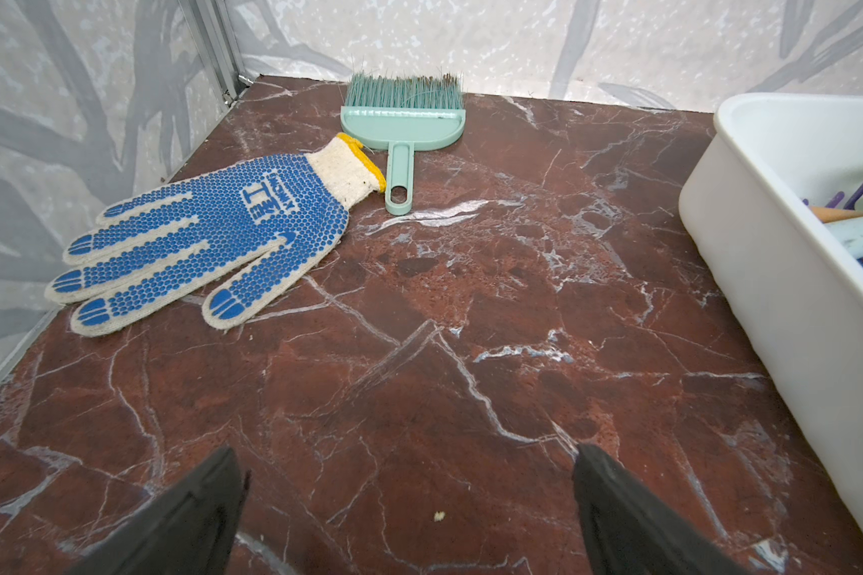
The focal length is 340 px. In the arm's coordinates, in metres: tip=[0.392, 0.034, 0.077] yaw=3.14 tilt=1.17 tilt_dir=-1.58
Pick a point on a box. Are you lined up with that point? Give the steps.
Box: at (769, 264)
Where the gripper would land if it went straight down: (404, 503)
Offset right in the image: about 0.187 m
Offset up in the image: about 0.090 m
Image right, in the arm's axes = (cos(yaw), sin(yaw)) = (cos(3.14), sin(3.14)) = (-1.000, 0.002)
Image up, in the arm's axes = (-sin(yaw), cos(yaw)) = (-0.002, -1.000)
Move = offset right * image right + offset up * image up = 0.187 * (-1.000, 0.002) + 0.090 * (-0.002, -1.000) = (-0.187, -0.090) m
Target = tip + move = (0.392, 0.034) + (-0.187, -0.090) = (0.205, -0.056) m
Length of the move = sqrt((-0.187)^2 + (-0.090)^2) = 0.208 m
Lined up (within 0.02 m)? 0.208 >= 0.02, so no
